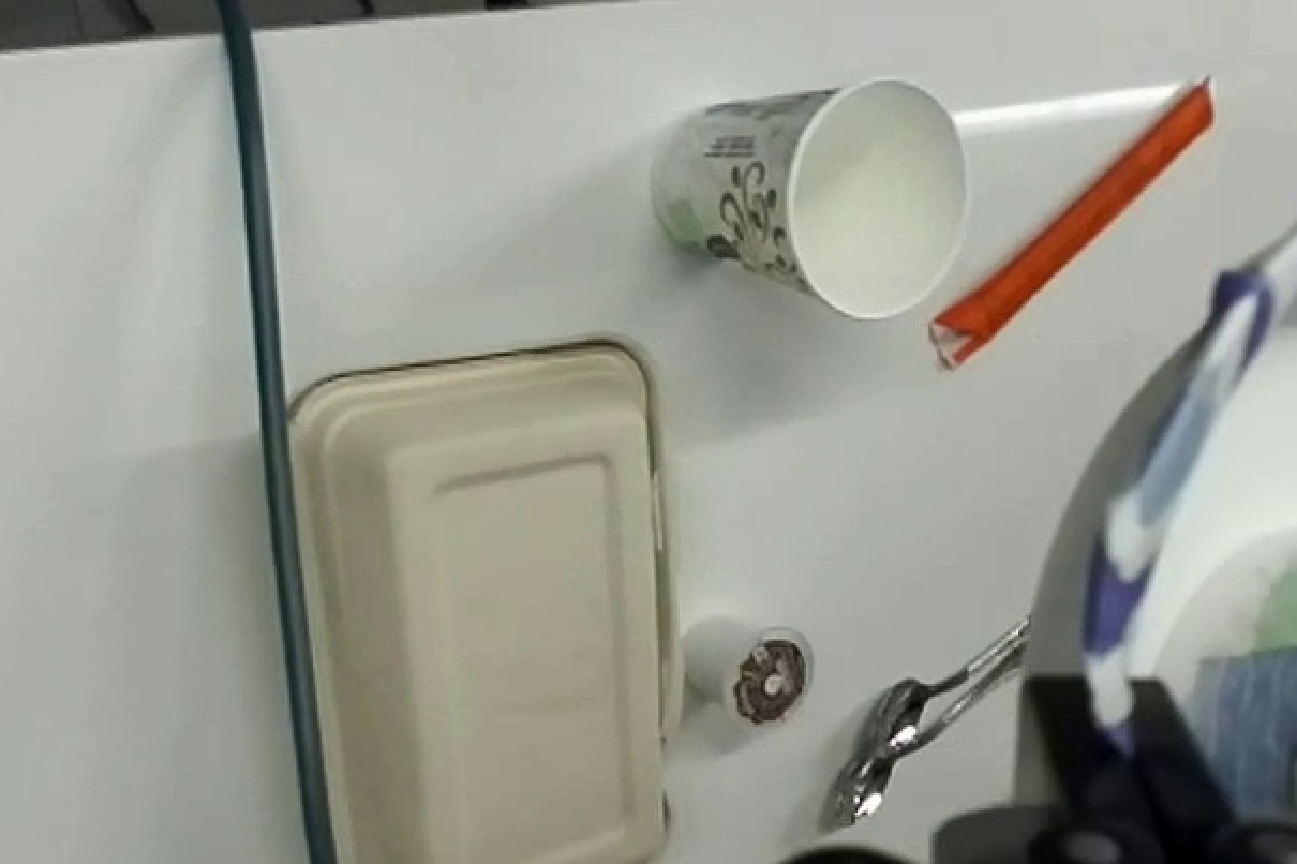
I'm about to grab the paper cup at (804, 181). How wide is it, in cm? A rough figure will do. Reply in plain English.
A grasp on the paper cup at (804, 181) requires a jaw opening of about 8 cm.
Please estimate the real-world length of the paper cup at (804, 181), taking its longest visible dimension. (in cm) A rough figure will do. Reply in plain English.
Based on the photo, the length of the paper cup at (804, 181) is estimated at 12 cm.
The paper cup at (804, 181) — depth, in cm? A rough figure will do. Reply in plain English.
The camera is separated from the paper cup at (804, 181) by 60 cm.
